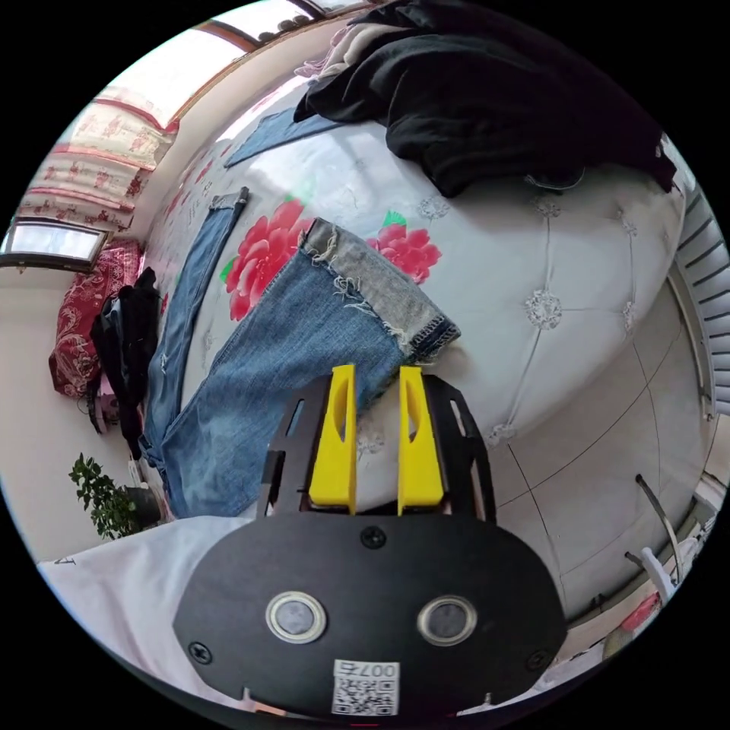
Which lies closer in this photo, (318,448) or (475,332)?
(318,448)

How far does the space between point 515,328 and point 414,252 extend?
0.121 metres

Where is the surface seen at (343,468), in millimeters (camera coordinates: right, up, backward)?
(-8, -32, -68)

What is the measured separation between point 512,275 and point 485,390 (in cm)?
10.8

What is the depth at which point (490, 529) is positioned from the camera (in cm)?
4.3

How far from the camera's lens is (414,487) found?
0.062 meters

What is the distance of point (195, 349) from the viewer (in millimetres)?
362

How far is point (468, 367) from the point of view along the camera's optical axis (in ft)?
0.567

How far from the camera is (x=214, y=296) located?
13.08 inches

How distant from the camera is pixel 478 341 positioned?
6.65 inches

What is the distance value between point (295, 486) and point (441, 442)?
5.4cm

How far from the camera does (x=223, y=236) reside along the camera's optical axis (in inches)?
12.88

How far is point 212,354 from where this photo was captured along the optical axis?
326 mm

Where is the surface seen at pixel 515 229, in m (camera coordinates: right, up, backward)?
(0.146, 0.141, -0.148)

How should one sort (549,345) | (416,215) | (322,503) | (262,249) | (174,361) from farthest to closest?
(174,361), (262,249), (416,215), (549,345), (322,503)

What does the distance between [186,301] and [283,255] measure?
1.114ft

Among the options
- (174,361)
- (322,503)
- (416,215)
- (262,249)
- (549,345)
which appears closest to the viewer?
(322,503)

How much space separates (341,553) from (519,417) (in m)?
0.181

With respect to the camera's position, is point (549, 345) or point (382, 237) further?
point (382, 237)

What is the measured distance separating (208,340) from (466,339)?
41.7 centimetres

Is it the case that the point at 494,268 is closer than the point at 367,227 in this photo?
Yes

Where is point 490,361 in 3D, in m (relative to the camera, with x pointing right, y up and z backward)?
(0.107, 0.011, -0.165)

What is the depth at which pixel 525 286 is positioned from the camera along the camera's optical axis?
0.492ft
